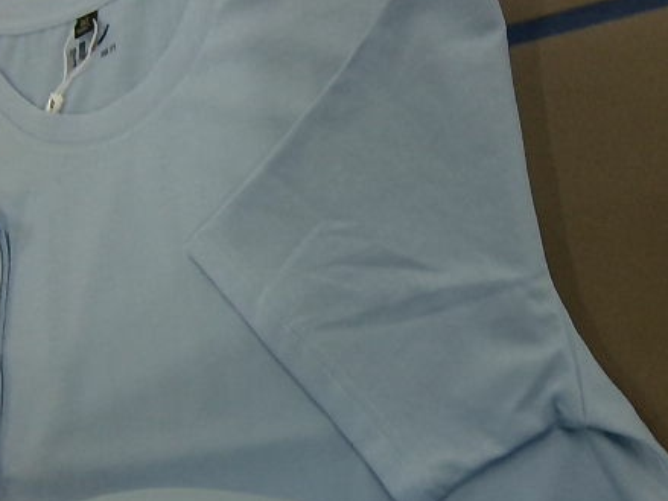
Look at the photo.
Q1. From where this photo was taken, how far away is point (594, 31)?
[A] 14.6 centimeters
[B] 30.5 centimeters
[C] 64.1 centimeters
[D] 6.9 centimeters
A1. B

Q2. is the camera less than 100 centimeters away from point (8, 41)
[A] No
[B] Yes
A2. B

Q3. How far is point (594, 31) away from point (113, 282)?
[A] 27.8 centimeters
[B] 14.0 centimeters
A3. A

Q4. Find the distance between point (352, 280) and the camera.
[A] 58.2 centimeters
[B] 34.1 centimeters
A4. B

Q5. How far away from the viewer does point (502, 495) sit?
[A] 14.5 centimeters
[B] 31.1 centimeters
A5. B

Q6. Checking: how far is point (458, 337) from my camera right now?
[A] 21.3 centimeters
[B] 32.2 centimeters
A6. B

